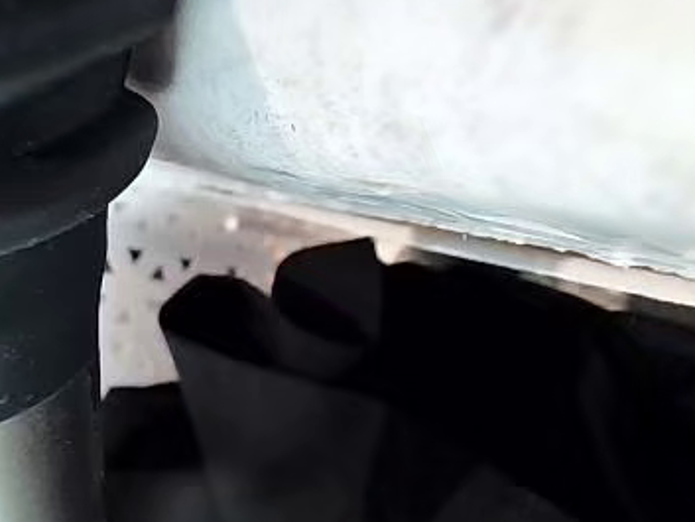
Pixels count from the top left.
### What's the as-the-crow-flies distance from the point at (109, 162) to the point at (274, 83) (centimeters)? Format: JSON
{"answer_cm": 1.8}

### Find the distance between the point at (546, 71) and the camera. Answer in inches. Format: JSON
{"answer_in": 1.8}

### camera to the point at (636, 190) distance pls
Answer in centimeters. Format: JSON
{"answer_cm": 4.8}

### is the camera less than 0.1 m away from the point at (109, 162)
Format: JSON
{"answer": true}

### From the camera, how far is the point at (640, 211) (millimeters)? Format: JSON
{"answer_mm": 50}

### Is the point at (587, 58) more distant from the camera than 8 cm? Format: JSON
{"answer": false}

